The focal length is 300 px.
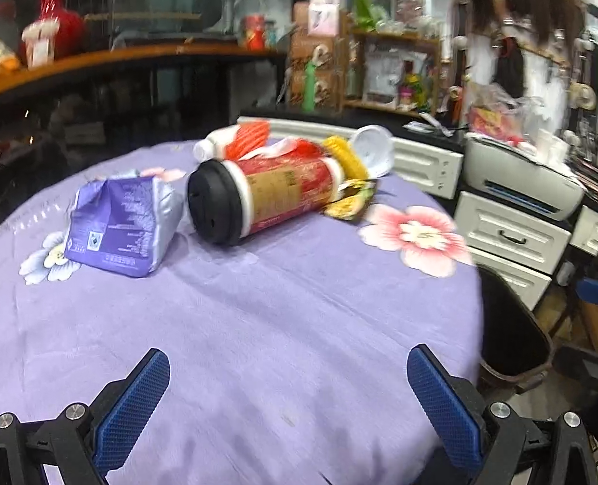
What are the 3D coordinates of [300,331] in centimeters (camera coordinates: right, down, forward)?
(0.1, 6.4, 20.7)

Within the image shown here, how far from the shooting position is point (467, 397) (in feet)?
0.227

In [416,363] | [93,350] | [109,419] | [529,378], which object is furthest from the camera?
[529,378]

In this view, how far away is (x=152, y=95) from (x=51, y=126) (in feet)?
3.533

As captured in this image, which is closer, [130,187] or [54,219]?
[130,187]

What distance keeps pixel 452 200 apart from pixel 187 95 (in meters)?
1.466

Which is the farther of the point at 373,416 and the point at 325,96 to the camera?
the point at 325,96

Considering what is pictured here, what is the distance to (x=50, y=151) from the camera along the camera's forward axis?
1.288m

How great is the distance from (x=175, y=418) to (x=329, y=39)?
125.9 centimetres

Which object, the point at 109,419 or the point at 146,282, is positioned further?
the point at 146,282

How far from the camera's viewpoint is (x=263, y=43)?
1.029 metres

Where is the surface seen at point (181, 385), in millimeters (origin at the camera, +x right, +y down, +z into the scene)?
(-74, 90, 161)

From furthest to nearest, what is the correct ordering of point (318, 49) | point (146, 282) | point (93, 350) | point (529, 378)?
point (318, 49) → point (529, 378) → point (146, 282) → point (93, 350)

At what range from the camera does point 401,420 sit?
0.148 m

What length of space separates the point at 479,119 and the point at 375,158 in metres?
0.549

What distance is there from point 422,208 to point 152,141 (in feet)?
5.364

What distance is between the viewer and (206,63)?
46.00 inches

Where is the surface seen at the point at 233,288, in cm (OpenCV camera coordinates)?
(-5.5, 3.8, 24.4)

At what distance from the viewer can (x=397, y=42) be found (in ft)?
2.799

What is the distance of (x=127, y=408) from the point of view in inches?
2.72

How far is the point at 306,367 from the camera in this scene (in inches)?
7.13

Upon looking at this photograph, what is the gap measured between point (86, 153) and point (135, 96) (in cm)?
52.7

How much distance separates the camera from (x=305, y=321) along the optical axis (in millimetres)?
216
